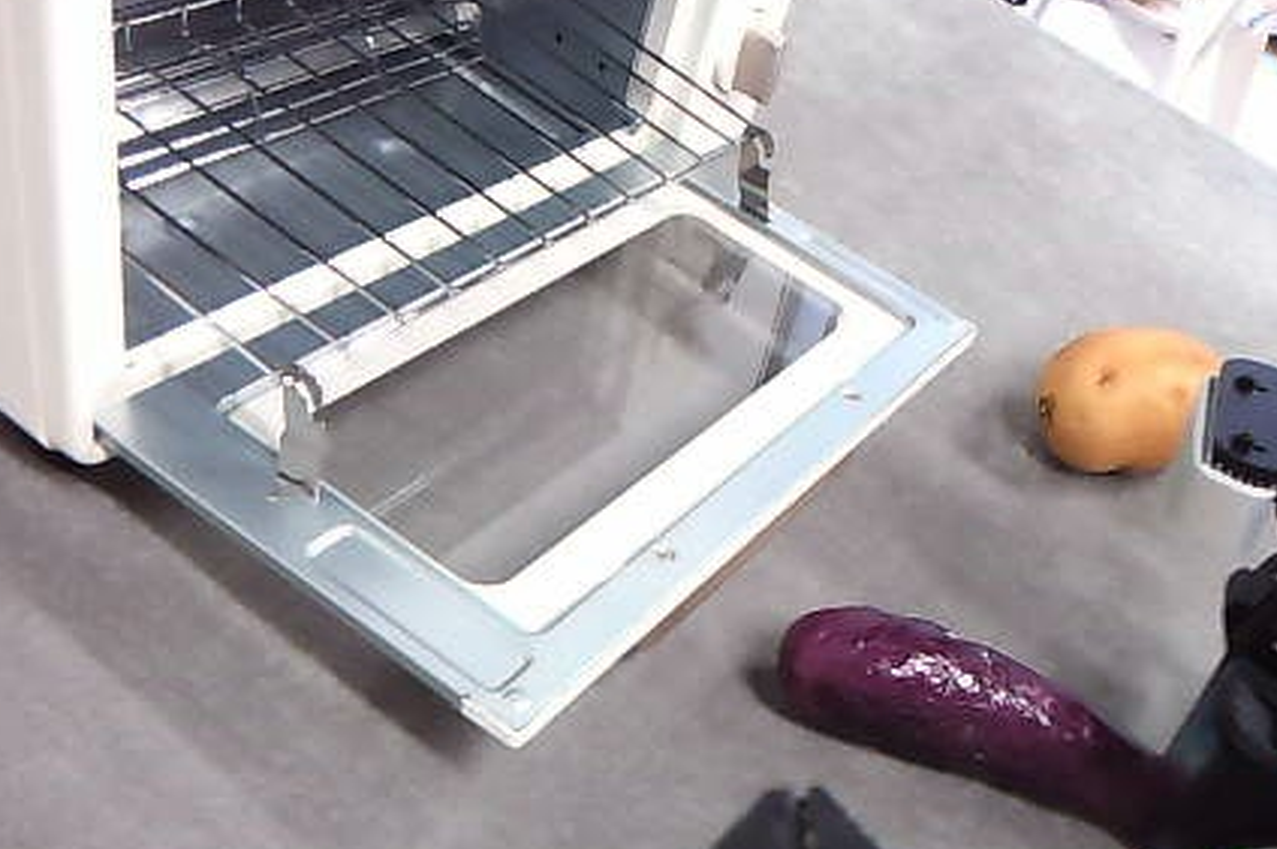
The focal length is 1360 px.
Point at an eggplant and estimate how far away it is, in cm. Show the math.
Pixel: (896, 684)
Endpoints: (785, 641), (1176, 791)
Size in pixels = sqrt((1176 - 785)^2 + (791 - 641)^2) = 419 px
Actual size: about 13.8 cm
Distance from the camera = focal length * actual size / size in pixels = 1360 * 13.8 / 419 = 44.8 cm
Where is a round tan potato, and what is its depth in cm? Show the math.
Pixel: (1115, 392)
Endpoints: (1127, 329), (1127, 468)
Size in pixels = 468 - 329 = 139 px
Actual size: about 5.9 cm
Distance from the camera = focal length * actual size / size in pixels = 1360 * 5.9 / 139 = 57.7 cm
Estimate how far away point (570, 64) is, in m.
0.584
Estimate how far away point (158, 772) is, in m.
0.376
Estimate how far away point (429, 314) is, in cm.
47.4
